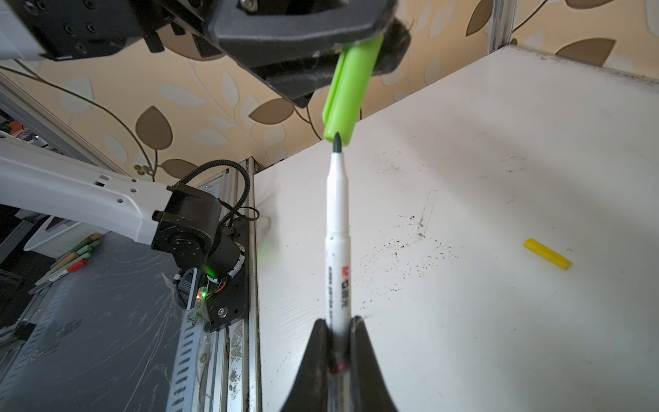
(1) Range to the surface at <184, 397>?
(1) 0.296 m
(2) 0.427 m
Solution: (1)
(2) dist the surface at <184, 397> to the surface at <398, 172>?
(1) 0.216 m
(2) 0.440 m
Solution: (2)
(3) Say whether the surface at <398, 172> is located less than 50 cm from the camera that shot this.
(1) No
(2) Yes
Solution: (2)
